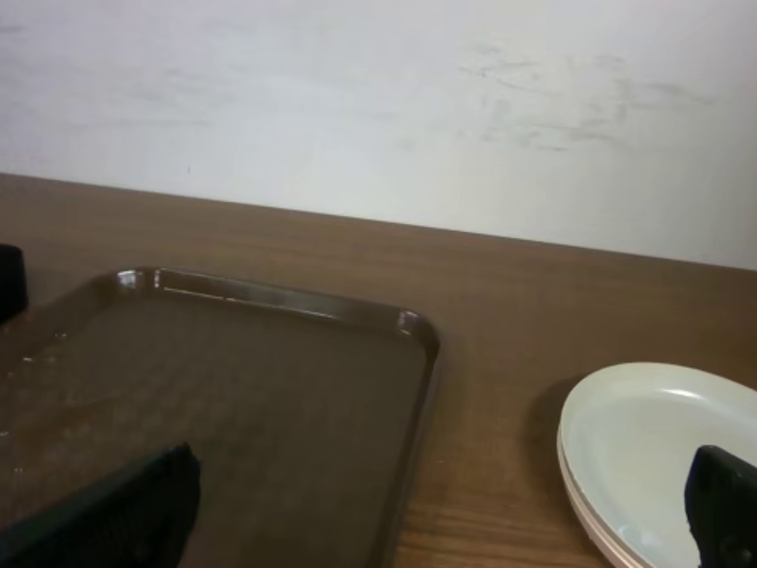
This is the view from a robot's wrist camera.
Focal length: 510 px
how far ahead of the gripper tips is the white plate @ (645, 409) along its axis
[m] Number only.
0.220
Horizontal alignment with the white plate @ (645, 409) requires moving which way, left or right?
right
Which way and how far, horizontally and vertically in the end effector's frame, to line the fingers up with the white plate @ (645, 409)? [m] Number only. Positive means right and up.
0.144, -0.160
